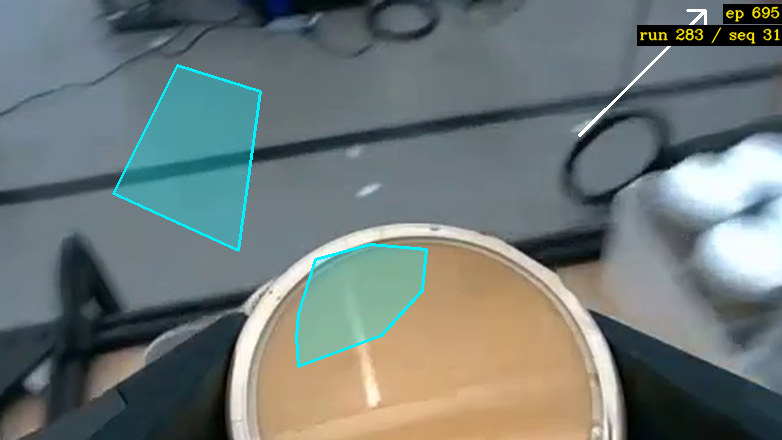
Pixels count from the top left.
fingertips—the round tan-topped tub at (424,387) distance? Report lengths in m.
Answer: ~0.021 m
